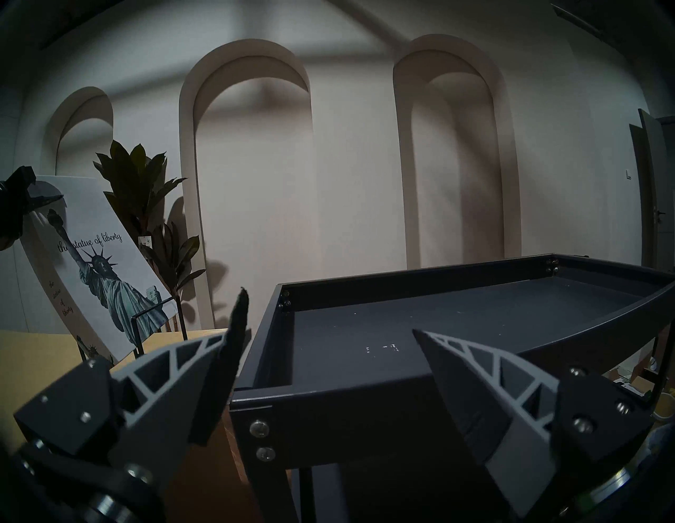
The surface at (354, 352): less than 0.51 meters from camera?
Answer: Yes.
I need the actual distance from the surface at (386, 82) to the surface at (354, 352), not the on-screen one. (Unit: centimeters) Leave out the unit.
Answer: 164.3
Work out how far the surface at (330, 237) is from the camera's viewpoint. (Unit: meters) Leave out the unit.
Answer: 1.504
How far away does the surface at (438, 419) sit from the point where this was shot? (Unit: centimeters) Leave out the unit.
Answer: 16.2
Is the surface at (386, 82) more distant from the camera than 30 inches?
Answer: Yes.
